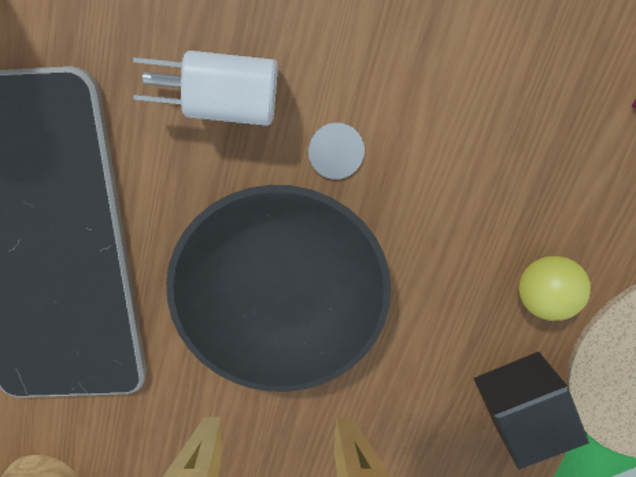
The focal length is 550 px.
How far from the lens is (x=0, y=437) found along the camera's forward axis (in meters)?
0.271

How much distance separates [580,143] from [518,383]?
10.7 centimetres

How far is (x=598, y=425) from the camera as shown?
0.274 metres

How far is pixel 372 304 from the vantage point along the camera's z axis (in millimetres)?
234

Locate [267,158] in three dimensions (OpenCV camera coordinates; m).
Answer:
(-0.021, -0.033, 0.233)

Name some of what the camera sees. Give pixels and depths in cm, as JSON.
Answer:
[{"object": "coin", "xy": [336, 151], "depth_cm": 23.1}, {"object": "cube", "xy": [532, 410], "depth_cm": 23.6}, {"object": "plug", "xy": [218, 87], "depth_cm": 19.3}, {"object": "bowl", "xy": [278, 288], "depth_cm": 24.6}, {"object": "phone", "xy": [37, 226], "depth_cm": 23.0}, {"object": "ball", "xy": [554, 288], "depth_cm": 22.7}]

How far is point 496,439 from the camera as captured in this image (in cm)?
27.9

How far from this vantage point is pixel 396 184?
23.8 cm

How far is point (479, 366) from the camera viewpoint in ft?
0.873

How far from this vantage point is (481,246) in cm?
24.8

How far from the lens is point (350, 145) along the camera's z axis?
23.1cm

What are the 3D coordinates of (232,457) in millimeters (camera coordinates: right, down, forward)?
(-45, 115, 278)
